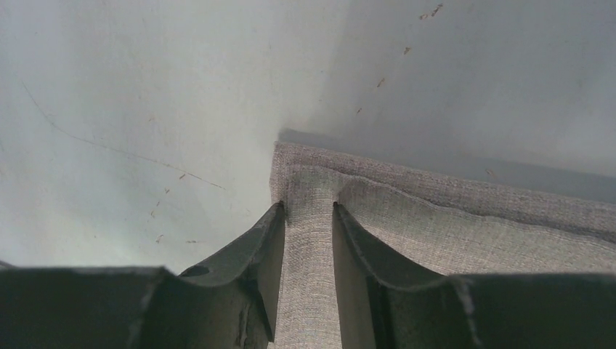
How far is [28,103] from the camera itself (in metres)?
0.22

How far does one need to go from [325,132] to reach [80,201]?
0.21 meters

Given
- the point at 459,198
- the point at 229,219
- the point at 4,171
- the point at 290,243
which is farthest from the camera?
the point at 4,171

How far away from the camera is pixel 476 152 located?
12.3cm

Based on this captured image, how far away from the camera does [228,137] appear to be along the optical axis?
0.538 ft

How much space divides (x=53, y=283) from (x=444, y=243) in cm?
13.7

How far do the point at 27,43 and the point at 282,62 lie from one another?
0.18 meters

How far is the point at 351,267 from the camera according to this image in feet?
0.28

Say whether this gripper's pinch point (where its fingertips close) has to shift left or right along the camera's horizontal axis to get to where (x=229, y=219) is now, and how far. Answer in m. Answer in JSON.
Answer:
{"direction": "left", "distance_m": 0.047}

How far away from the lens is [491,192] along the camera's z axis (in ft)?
0.41

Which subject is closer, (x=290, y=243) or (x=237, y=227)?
(x=290, y=243)

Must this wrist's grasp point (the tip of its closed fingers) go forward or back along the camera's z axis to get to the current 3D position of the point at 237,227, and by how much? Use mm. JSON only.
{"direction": "forward", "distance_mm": 36}

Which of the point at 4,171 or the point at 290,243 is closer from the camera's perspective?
the point at 290,243

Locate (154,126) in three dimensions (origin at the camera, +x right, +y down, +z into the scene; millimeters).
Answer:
(-91, -28, 181)

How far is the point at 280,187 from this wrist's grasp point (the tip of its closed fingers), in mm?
19

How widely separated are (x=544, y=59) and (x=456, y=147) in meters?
0.04

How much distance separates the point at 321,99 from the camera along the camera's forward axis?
13.8cm

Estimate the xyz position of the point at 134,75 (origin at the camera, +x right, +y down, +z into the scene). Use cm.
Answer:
(-9.8, -5.5, 17.3)

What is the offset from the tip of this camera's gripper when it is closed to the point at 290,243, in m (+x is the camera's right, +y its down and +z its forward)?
(-0.009, 0.019, 0.013)

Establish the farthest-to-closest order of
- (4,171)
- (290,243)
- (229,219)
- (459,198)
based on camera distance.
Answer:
(4,171), (229,219), (290,243), (459,198)

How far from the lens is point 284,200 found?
0.16 meters

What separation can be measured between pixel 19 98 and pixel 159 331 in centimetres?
27.5

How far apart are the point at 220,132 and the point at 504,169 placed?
13.2 centimetres

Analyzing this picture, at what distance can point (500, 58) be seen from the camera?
0.357 feet

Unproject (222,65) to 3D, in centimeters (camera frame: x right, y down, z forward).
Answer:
(-4.2, -5.2, 15.0)

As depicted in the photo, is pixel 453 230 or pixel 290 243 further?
pixel 290 243

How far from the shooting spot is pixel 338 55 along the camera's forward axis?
0.13m
